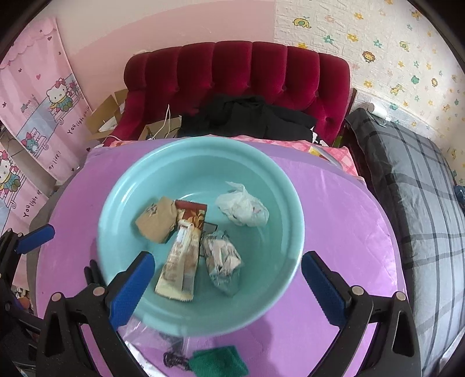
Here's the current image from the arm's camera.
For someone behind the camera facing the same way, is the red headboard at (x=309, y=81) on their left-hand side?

No.

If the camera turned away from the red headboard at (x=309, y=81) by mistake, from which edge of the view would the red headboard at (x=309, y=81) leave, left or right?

Right.

